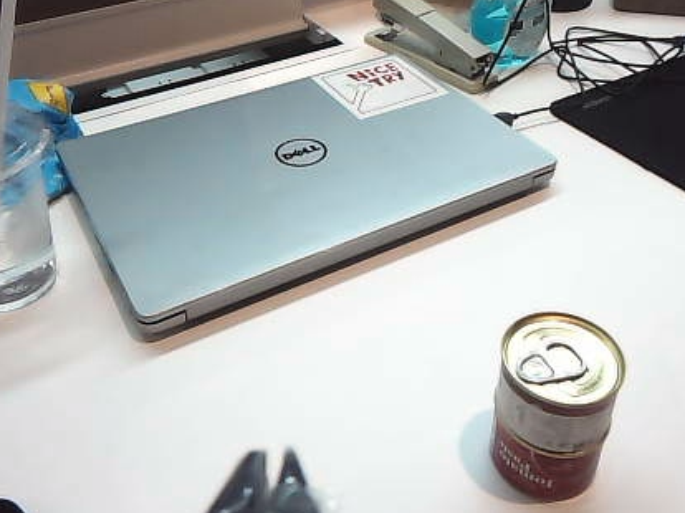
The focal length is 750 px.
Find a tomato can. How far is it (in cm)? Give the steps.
Location: (560, 361)
Opposite edges: (525, 492), (574, 317)
Span in pixels = √((574 - 525)² + (492 - 317)²) = 182 px
Actual span ≈ 8.6 cm
Depth = focal length · actual span / span in pixels = 750 · 8.6 / 182 = 35.4 cm
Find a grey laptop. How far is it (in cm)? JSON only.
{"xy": [222, 202], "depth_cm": 52.2}
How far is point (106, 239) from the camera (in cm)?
49.0
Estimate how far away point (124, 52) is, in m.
0.754
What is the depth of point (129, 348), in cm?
44.2
